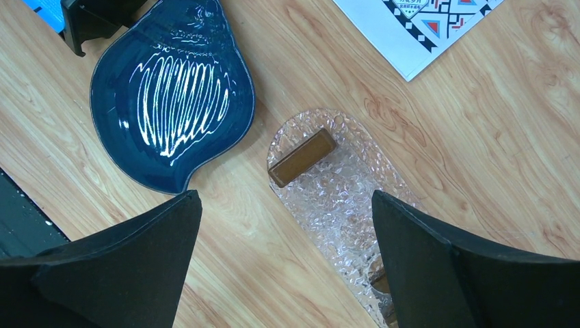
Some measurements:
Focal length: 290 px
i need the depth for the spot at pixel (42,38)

31.1 cm

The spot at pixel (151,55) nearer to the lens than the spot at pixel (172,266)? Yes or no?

no

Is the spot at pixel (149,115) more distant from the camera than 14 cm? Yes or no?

yes

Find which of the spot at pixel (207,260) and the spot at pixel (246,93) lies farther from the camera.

the spot at pixel (207,260)

